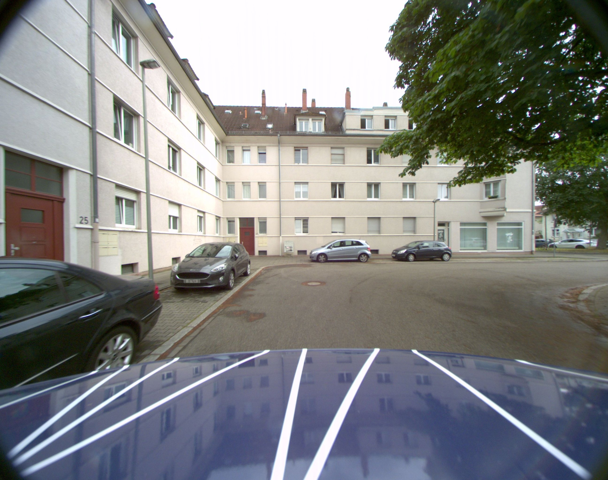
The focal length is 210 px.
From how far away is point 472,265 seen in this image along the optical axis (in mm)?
12878

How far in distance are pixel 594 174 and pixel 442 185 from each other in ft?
51.2

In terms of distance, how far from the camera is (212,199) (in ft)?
51.4

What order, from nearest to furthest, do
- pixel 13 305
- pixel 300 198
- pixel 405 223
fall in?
pixel 13 305, pixel 405 223, pixel 300 198

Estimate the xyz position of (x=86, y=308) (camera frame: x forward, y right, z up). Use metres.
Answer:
(2.12, -2.17, -0.65)

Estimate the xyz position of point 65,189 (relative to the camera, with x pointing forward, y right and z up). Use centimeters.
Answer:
(569, -638, 140)

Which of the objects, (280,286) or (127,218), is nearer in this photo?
(280,286)

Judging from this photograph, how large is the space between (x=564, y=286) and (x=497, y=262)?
805 cm

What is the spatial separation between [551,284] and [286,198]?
51.2 feet

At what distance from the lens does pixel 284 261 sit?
612 inches

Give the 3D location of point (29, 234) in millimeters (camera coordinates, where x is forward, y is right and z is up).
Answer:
(5040, -6503, 176)

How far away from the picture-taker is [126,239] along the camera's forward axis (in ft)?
25.4

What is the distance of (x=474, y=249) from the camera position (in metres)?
19.0

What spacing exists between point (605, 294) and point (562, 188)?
26.7m

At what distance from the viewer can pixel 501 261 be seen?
14.9m

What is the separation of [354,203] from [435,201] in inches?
247

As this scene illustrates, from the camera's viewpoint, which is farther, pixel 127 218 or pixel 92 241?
pixel 127 218

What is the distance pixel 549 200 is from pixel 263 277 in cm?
3214

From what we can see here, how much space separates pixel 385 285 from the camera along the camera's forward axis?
749 centimetres

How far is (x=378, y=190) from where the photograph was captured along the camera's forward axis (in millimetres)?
18788

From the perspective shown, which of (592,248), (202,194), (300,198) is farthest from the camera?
(592,248)

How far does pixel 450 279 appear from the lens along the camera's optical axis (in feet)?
27.9
